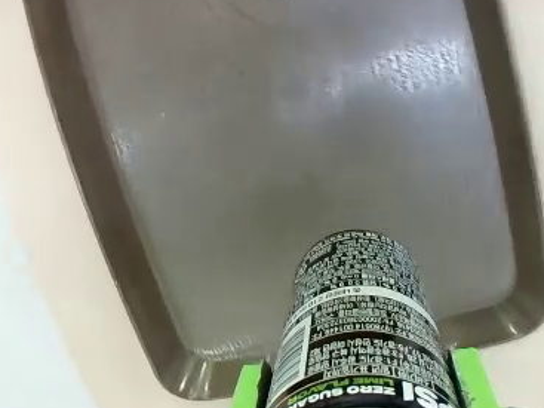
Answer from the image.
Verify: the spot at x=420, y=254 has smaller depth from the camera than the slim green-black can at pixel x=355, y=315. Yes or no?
No
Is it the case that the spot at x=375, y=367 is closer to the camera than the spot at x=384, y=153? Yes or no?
Yes
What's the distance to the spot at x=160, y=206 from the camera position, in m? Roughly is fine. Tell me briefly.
The depth of the spot at x=160, y=206 is 0.37 metres.
